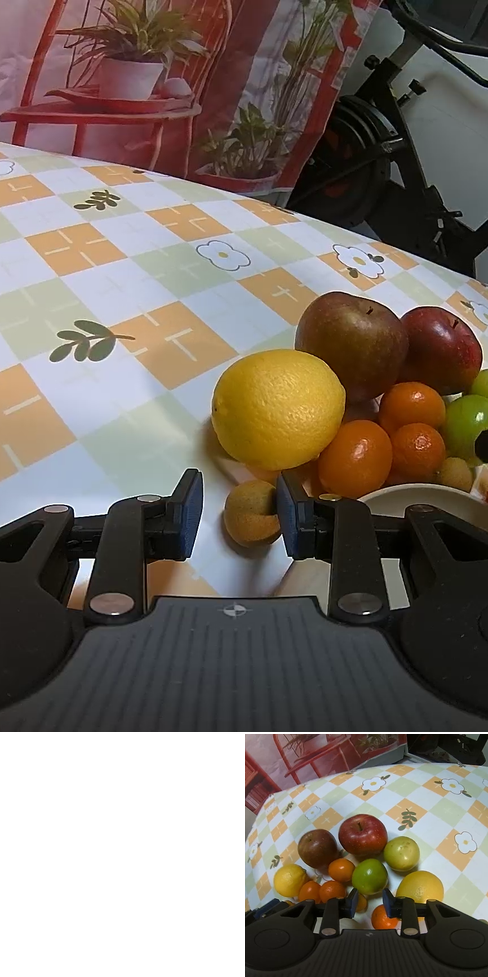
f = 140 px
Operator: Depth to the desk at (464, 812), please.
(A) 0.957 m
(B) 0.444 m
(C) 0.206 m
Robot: C
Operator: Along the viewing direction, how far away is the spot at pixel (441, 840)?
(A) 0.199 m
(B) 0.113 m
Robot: A
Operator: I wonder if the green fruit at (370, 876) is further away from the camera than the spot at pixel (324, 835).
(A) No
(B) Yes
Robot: A
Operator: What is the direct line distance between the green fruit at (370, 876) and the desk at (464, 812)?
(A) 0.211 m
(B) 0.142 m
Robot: A
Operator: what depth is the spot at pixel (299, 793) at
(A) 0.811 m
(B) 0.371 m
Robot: B
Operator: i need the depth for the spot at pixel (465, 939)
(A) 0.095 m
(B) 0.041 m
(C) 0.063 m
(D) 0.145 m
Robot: B
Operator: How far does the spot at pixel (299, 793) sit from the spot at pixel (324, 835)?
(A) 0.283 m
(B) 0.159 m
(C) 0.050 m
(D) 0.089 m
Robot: A
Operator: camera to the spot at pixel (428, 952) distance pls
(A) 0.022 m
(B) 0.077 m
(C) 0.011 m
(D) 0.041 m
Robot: D
